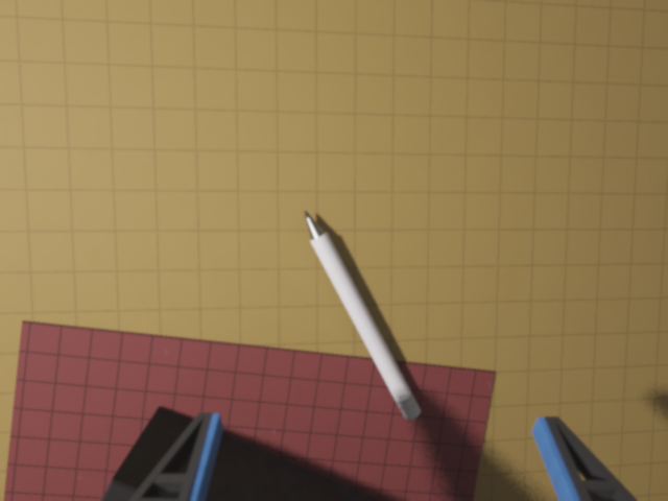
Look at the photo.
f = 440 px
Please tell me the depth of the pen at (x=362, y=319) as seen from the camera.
0.199 m

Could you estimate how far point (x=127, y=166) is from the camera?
0.191 m

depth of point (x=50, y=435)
0.195 m

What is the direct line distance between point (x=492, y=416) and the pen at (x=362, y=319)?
0.087 m

